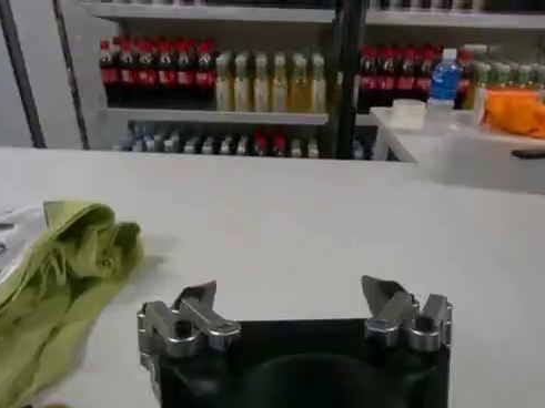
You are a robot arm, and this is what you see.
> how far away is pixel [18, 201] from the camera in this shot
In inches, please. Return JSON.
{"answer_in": 21.7}
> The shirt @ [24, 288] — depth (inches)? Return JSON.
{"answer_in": 12.6}
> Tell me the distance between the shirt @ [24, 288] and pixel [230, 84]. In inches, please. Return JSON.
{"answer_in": 46.7}
